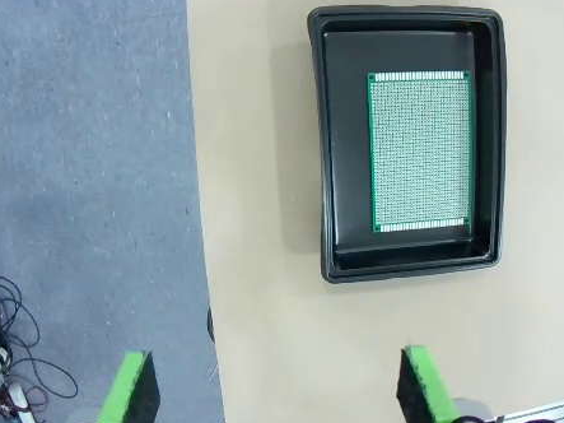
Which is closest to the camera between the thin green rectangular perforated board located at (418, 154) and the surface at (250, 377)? thin green rectangular perforated board located at (418, 154)
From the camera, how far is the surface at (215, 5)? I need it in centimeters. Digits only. 30.0
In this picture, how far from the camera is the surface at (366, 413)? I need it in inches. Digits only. 15.6
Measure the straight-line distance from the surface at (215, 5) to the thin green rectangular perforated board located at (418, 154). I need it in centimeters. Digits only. 18.3
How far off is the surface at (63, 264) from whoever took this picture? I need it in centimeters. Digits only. 129.8
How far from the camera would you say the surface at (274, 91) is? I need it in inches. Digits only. 12.5
